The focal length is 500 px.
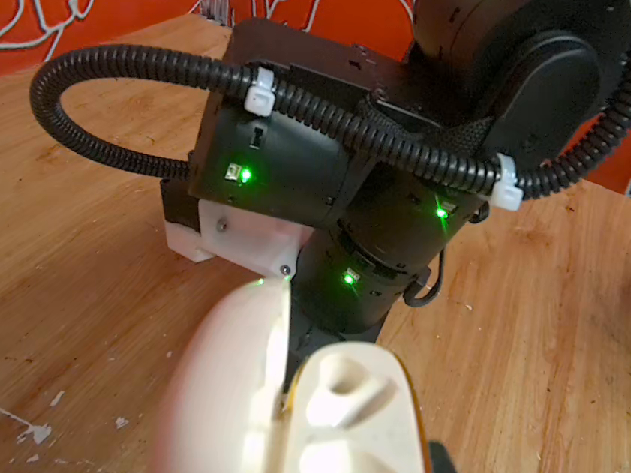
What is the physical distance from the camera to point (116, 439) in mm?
318

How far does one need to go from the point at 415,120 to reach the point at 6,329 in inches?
12.42

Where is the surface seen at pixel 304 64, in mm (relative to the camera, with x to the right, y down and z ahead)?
(-3, -60, 183)

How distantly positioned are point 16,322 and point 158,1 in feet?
1.85

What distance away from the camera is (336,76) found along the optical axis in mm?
184

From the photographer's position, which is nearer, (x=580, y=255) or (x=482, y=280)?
(x=482, y=280)

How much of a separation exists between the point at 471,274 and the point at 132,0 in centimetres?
59.9

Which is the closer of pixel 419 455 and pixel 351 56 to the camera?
pixel 419 455

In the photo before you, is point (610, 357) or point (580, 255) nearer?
point (610, 357)

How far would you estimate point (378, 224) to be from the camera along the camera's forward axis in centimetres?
22.1

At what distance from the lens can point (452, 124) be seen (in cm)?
18.8

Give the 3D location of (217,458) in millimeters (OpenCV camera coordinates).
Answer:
(-12, 26, 67)

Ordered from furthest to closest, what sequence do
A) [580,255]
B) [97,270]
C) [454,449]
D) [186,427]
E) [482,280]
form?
[580,255] → [482,280] → [97,270] → [454,449] → [186,427]

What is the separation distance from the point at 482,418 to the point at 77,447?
0.26 metres

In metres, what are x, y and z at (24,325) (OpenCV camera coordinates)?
(-0.196, 0.054, 0.362)

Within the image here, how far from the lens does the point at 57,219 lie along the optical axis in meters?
0.44

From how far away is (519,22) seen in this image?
0.537 feet

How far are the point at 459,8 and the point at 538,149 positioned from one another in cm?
5.9

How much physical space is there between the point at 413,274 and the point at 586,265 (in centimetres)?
33.1

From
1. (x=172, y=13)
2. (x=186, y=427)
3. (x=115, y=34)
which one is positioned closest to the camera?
(x=186, y=427)

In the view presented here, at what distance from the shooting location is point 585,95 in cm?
17.3

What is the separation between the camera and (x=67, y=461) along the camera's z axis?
0.31m

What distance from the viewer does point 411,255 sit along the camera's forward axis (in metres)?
0.23
